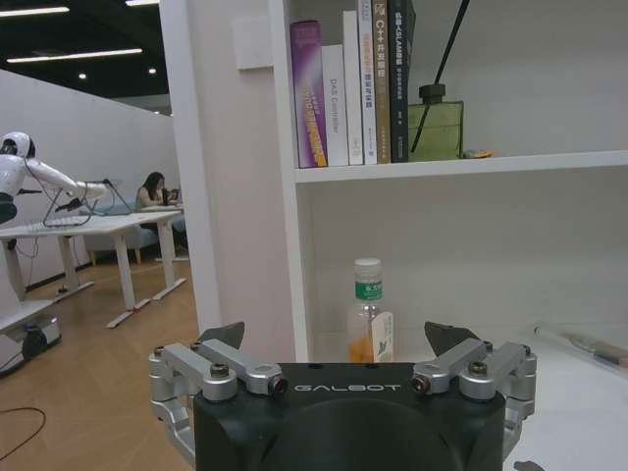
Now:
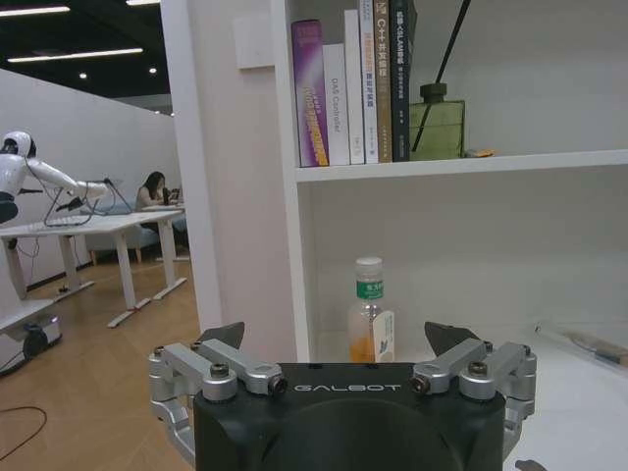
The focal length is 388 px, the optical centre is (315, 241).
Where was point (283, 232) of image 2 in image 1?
[282, 232]
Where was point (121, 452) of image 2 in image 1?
[120, 453]
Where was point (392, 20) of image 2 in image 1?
[391, 21]
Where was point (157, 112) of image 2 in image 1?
[156, 112]
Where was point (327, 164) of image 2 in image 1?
[326, 165]
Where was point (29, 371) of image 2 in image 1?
[29, 372]
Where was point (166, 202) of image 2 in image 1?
[165, 203]
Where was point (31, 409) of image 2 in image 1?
[31, 410]
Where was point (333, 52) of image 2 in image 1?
[331, 53]
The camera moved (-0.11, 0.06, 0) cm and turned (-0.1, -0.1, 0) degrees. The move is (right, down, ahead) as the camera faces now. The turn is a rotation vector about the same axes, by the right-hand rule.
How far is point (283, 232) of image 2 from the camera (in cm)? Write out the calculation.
Same point in image 1: (282, 232)
Lens distortion: small
Without the rotation = (282, 232) rotated by (0.1, 0.1, 0) degrees = (283, 231)
Shift in y = 231 - 232 = -1 px, too small to triangulate
Depth by eye ≈ 79.2 cm
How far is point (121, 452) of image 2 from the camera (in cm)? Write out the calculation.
Same point in image 1: (120, 453)
Lens distortion: small
Without the rotation = (120, 453) rotated by (0.1, 0.1, 0) degrees = (121, 452)
Shift in x = 121 - 121 = 0 px, too small to triangulate
Depth by eye ≈ 156.8 cm
